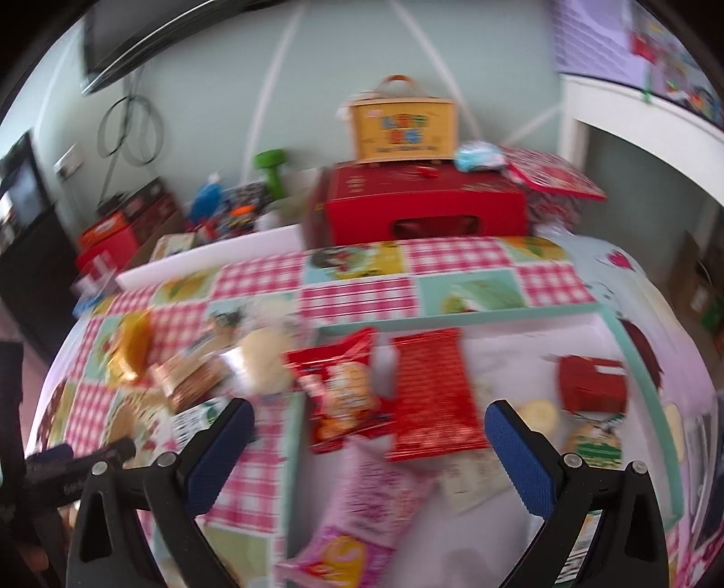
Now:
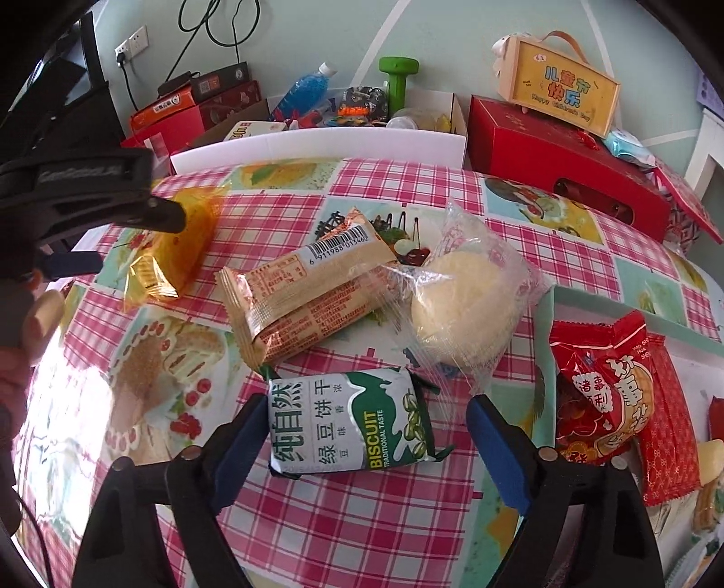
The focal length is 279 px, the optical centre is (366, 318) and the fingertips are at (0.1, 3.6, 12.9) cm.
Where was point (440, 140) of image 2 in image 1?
[280, 234]
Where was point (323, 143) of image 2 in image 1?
[209, 257]
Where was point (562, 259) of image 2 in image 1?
[359, 299]
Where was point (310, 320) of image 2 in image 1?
[191, 384]
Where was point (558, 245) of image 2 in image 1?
[357, 289]
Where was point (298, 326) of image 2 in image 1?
[186, 388]
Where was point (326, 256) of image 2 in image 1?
[192, 351]
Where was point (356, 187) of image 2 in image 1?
[225, 290]
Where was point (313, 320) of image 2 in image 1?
[193, 385]
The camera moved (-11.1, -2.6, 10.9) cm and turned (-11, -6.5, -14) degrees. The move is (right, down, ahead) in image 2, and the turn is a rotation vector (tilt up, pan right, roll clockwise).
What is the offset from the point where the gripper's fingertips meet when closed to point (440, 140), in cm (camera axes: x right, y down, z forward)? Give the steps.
In image 1: (280, 234)
Lens distortion: too large to triangulate
Depth: about 22.9 cm
Right of the camera: about 7.3 cm
Down from the camera: about -17.7 cm
Offset = (right, down, depth) - fingertips = (7.3, -17.7, 22.9) - (0.1, 3.6, 12.9) = (7.2, -21.3, 10.0) cm
Would the fingertips close on that exact spot? no
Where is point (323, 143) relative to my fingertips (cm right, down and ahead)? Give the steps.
In image 1: (209, 257)
Lens distortion: too large to triangulate
Depth: about 25.2 cm
Right of the camera: about -4.6 cm
Down from the camera: about -18.7 cm
Offset = (right, down, depth) - fingertips = (-4.6, -18.7, 25.2) - (0.1, 3.6, 12.9) = (-4.7, -22.3, 12.3) cm
Would the fingertips close on that exact spot? no
